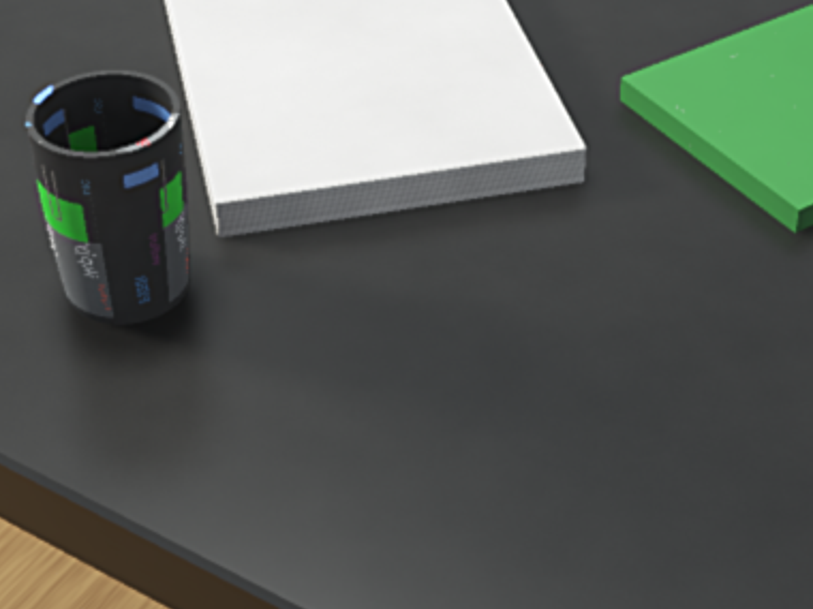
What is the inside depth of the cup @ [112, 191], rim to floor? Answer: 2.5 inches
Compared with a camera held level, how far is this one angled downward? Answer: 41°
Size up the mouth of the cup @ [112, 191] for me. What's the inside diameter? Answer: 1.6 inches
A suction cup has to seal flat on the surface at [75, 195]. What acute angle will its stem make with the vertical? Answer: 89°
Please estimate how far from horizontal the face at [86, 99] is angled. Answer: 90°
